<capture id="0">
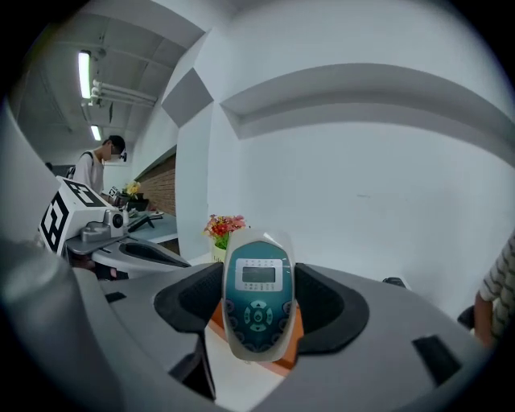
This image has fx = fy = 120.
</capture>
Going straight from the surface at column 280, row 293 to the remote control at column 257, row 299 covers 0.7 inches.
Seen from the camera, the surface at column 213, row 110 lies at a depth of 18.7 inches.
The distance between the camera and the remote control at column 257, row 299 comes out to 2.9 inches.
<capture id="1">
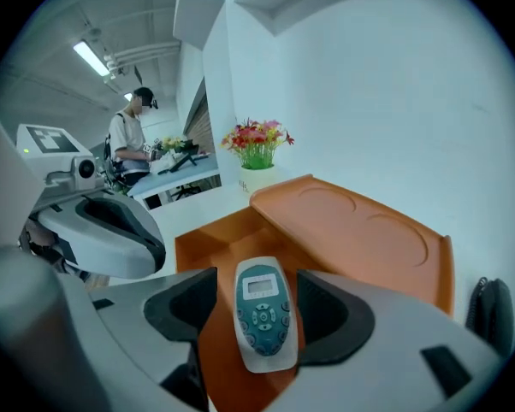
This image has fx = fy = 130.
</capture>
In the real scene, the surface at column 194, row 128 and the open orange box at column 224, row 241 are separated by 110.3 inches, point to point.
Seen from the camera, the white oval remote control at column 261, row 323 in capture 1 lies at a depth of 3.5 inches.
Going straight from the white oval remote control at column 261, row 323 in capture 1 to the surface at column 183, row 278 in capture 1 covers 3.2 inches.
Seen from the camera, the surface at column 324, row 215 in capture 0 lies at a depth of 17.7 inches.
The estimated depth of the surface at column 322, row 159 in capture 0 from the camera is 17.1 inches.
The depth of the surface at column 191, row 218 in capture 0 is 24.1 inches.
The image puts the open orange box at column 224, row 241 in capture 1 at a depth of 7.5 inches.
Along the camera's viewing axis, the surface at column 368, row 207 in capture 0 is 14.1 inches out.
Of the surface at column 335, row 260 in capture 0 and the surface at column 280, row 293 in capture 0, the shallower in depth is the surface at column 280, row 293 in capture 0.
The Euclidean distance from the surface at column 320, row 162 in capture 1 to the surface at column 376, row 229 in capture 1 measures 13.0 inches.
